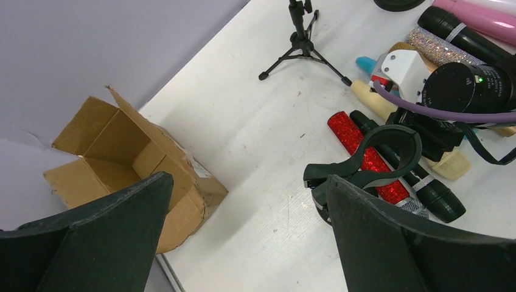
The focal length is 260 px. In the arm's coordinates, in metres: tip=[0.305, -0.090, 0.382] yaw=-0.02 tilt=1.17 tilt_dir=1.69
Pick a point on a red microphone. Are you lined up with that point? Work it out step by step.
Red microphone: at (393, 191)
Spot straight below the gripper: (317, 208)
Error right in the image ≈ 0.127 m
Error up in the image ≈ 0.024 m
Image right, in the arm's axes = (cos(yaw), sin(yaw)) = (cos(-0.02), sin(-0.02)) = (1.000, -0.020)
Image up, in the arm's axes = (-sin(yaw), cos(yaw)) = (0.020, 1.000)
Move = error right × image right + error up × image up = 0.127 × (1.000, -0.020) + 0.024 × (0.020, 1.000) = (0.127, 0.021) m
Goal = tip + move = (0.305, -0.090) + (0.127, 0.021) = (0.432, -0.069) m
Length of the move = √(0.127² + 0.021²) = 0.129 m
Lined up (within 0.02 m)? 0.129 ≥ 0.02, so no
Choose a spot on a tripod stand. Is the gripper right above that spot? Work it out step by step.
Tripod stand: at (300, 38)
Spot straight below the gripper: (317, 208)
Error right in the image ≈ -0.006 m
Error up in the image ≈ 0.309 m
Image right, in the arm's axes = (cos(yaw), sin(yaw)) = (cos(-0.02), sin(-0.02)) = (1.000, -0.020)
Image up, in the arm's axes = (-sin(yaw), cos(yaw)) = (0.020, 1.000)
Move = error right × image right + error up × image up = -0.006 × (1.000, -0.020) + 0.309 × (0.020, 1.000) = (0.000, 0.309) m
Goal = tip + move = (0.305, -0.090) + (0.000, 0.309) = (0.305, 0.219) m
Length of the move = √(0.000² + 0.309²) = 0.309 m
Lined up (within 0.02 m)? 0.309 ≥ 0.02, so no
